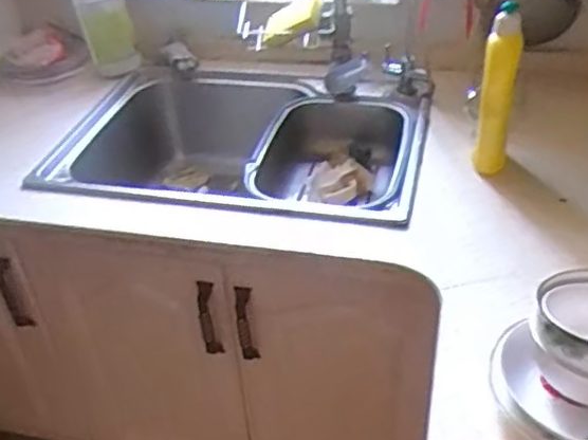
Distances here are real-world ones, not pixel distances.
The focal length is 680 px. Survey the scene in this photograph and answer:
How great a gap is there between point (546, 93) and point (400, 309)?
0.535 meters

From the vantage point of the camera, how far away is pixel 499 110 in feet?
3.307

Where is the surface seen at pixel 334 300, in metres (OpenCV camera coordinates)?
(0.062, 0.123, 1.033)

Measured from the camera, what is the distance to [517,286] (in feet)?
2.797

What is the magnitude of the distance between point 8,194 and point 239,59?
20.27 inches

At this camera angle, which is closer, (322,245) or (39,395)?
(322,245)

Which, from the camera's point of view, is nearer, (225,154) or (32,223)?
(32,223)

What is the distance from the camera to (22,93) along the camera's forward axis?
1303 millimetres

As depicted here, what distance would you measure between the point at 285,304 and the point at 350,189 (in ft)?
0.794

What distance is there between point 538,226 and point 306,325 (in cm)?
38.5

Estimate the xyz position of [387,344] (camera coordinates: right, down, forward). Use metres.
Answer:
(0.148, 0.196, 1.075)

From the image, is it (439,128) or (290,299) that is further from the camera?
(439,128)

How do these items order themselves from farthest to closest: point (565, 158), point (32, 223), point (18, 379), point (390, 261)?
point (18, 379) → point (565, 158) → point (32, 223) → point (390, 261)

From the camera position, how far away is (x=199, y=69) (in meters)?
1.337

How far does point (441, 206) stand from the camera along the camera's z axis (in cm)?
99.1

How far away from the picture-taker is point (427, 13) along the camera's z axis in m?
1.169

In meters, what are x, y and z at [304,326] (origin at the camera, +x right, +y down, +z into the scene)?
(0.016, 0.171, 1.092)

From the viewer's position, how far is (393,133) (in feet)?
4.073

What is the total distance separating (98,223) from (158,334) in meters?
0.268

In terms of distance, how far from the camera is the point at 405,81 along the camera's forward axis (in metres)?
1.237

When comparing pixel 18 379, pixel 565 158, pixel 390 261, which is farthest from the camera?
pixel 18 379

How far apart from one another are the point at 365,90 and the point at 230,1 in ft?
1.047

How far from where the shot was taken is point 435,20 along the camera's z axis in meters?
1.190
